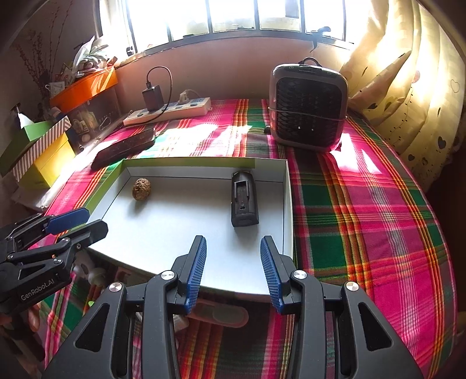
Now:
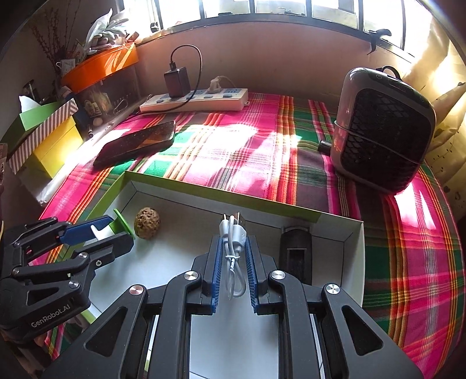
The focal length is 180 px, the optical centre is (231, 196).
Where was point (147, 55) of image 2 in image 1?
[124, 77]
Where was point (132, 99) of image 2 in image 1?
[114, 116]
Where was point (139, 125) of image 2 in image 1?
[125, 135]
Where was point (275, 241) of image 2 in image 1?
[230, 186]
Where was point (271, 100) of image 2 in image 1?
[230, 103]
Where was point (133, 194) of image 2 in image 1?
[128, 178]
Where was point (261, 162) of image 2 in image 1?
[220, 145]
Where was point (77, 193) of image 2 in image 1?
[79, 190]
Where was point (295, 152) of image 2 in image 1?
[245, 136]
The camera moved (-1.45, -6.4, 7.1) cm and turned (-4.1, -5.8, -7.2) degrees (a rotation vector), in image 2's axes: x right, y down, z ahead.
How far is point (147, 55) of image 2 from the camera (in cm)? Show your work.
Match in image 1: (124, 77)
Lens distortion: too large to triangulate
Depth ≈ 39.6 cm
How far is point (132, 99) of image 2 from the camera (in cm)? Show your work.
Match in image 1: (114, 116)
Lens distortion: too large to triangulate
Depth ≈ 46.3 cm
